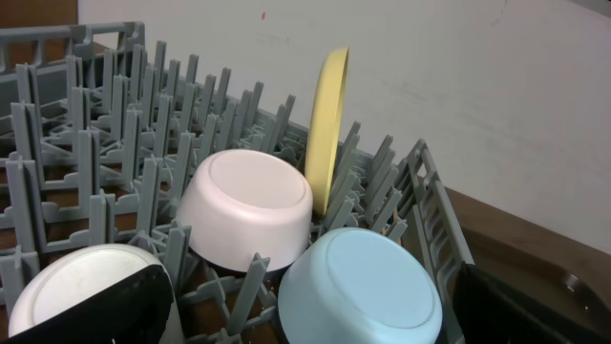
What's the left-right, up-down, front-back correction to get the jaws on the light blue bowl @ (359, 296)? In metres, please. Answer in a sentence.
That's 0.032 m to the right, 0.080 m down and 0.067 m forward.
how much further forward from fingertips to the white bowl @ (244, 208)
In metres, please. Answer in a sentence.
That'd be 0.118 m.
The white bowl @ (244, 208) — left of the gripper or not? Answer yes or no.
Yes
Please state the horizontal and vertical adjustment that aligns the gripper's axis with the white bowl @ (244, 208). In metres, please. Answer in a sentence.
To line the gripper up with the white bowl @ (244, 208) in its own frame, it should move 0.045 m to the left and 0.049 m down.
